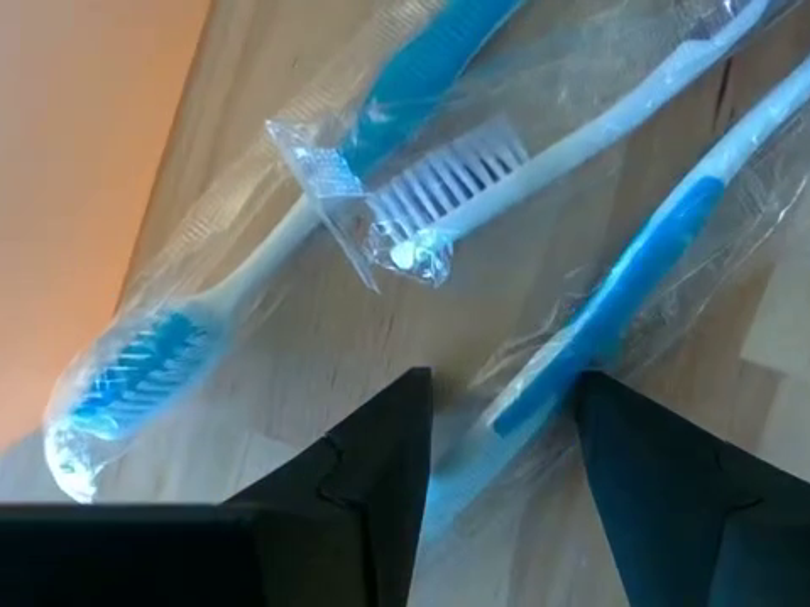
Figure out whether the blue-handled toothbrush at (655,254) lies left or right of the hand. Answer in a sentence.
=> With the gripper as reference, the blue-handled toothbrush at (655,254) sits to the right.
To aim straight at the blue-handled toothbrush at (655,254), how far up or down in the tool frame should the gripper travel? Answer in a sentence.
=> Relative to where the jaws point in the wrist view, the blue-handled toothbrush at (655,254) is 3.1 cm up.
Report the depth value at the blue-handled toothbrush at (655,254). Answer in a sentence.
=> The estimated depth of the blue-handled toothbrush at (655,254) from the camera is 10.0 cm.
